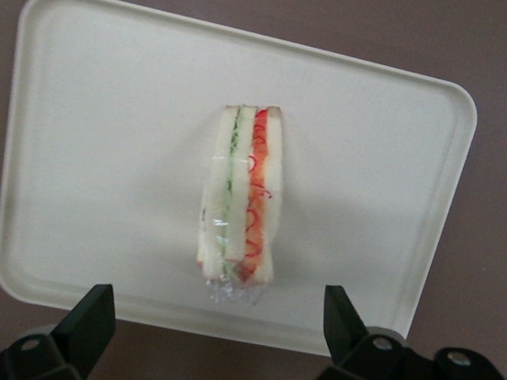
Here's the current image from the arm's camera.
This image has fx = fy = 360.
The physical width of the tray comes out to 0.271 meters.
Given the sandwich and the tray, the farther one from the lens is the tray.
The tray near column 99, row 135 lies at a distance from the sandwich near column 242, row 195 of about 0.147 meters.
Based on the photo, the length of the tray is estimated at 0.386 meters.
